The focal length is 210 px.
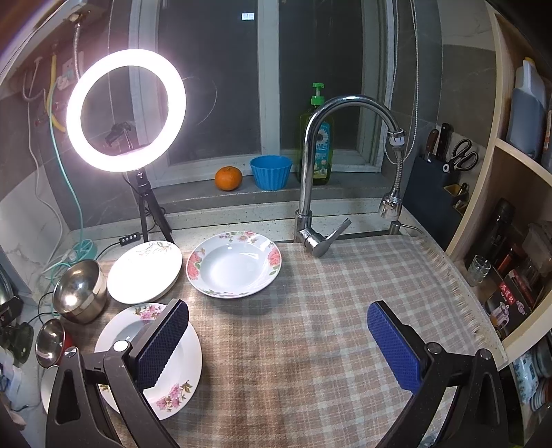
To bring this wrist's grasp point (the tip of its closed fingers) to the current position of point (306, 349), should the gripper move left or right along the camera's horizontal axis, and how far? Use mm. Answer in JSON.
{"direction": "right", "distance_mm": 43}

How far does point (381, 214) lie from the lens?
423 mm

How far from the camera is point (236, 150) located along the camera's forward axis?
0.602 metres

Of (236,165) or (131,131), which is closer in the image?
(131,131)

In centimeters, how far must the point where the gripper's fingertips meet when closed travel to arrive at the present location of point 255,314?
22.6

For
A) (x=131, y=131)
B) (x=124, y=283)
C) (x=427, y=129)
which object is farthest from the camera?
(x=427, y=129)

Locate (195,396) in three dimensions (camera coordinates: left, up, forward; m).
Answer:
(0.115, -0.220, 0.222)

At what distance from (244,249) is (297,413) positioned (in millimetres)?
327

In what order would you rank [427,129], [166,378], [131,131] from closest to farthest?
[166,378]
[131,131]
[427,129]

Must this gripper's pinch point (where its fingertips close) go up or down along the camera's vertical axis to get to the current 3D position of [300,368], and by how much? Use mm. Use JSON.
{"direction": "down", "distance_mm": 149}

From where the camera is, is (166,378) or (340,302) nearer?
(166,378)

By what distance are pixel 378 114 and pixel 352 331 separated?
1.218 feet

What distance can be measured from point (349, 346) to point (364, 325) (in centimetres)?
4.9

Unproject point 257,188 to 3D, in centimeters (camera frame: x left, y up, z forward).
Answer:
(5.5, 13.9, 57.1)

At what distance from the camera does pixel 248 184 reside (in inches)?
23.21

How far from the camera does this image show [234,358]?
27.2cm

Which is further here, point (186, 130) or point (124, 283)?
point (186, 130)

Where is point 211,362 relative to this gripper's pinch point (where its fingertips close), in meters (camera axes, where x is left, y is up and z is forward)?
(0.099, -0.146, 0.139)

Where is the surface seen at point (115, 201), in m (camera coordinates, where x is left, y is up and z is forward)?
(0.477, 0.112, 0.489)

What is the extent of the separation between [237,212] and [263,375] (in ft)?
1.378

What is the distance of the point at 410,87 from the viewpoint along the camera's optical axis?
41.1cm

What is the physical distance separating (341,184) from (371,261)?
0.889ft

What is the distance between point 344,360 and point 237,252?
11.64 inches

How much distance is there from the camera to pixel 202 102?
489 millimetres

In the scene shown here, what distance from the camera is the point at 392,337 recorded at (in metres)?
0.078

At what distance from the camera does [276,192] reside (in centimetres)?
56.3

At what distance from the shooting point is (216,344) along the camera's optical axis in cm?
29.0
